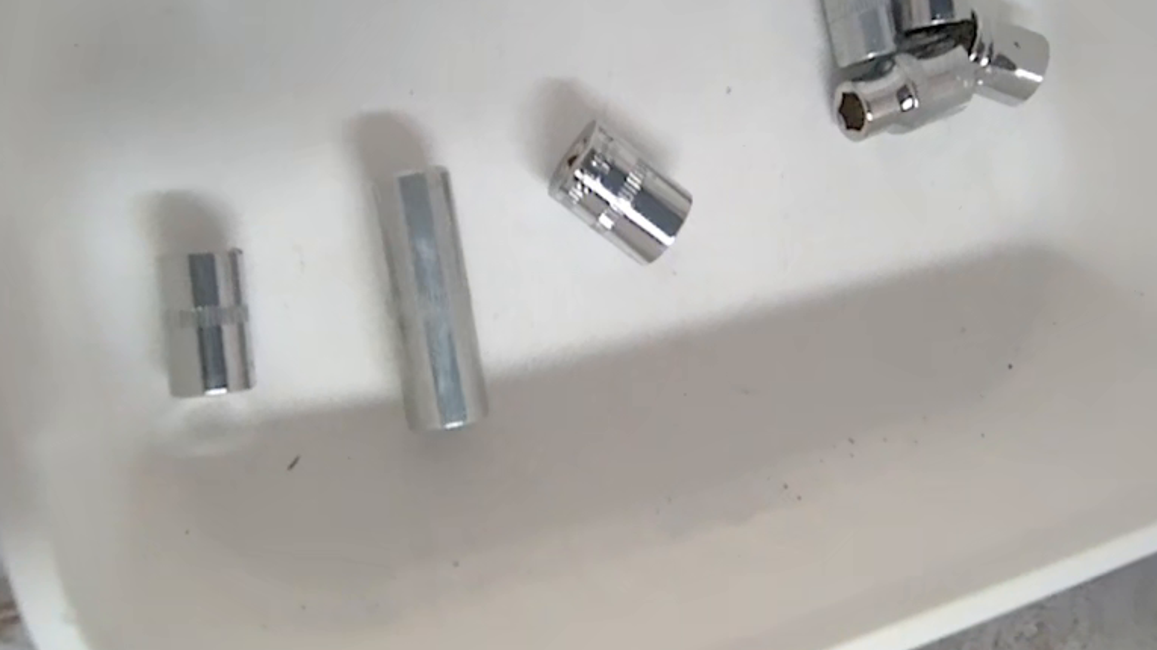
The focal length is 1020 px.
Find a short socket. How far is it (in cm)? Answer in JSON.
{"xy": [608, 180], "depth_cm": 20.5}
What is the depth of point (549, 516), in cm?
21.8
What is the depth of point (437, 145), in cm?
20.8
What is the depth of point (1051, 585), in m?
0.18
